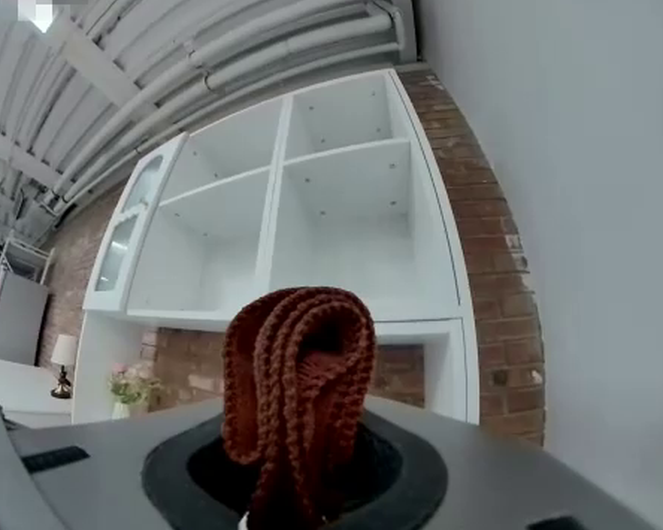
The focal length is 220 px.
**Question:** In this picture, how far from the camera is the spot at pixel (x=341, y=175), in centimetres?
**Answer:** 48.6 cm

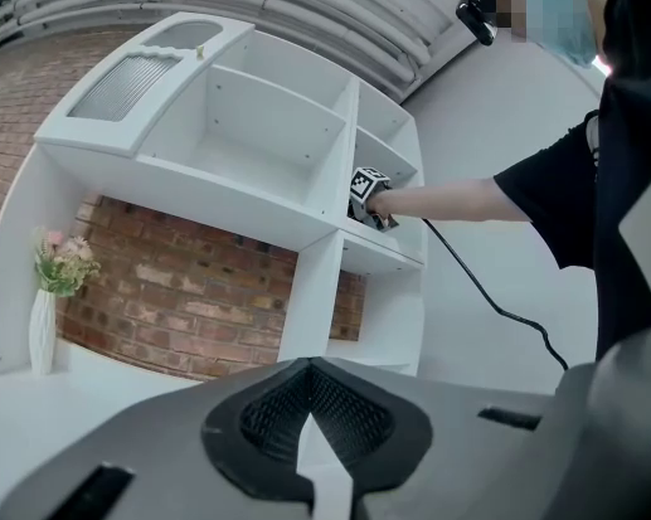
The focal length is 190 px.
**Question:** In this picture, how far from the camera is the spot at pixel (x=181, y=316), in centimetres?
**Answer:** 45.2 cm

